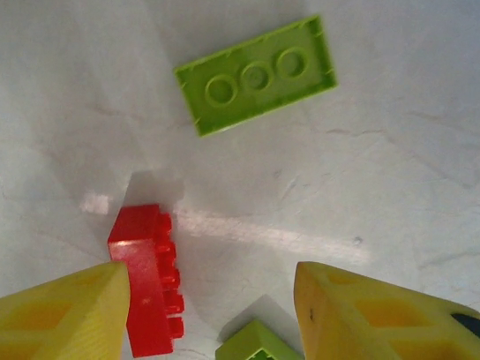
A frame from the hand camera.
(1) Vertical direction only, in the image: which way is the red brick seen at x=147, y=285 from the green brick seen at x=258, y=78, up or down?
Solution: down
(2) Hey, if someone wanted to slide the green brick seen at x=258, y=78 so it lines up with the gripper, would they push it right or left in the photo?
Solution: left
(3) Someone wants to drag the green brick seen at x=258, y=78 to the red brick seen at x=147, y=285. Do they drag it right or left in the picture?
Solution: left
